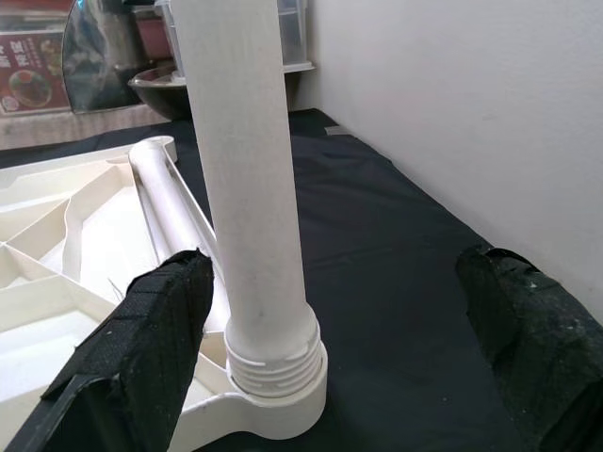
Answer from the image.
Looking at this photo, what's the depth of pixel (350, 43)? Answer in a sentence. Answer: I'd say 59.6 centimeters.
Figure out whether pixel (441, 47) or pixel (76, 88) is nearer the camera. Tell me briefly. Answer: pixel (441, 47)
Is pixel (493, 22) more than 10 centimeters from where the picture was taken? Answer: yep
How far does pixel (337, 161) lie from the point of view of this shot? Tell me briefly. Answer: Somewhere near 53.3 centimeters.
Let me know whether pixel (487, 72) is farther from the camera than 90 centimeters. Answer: nope
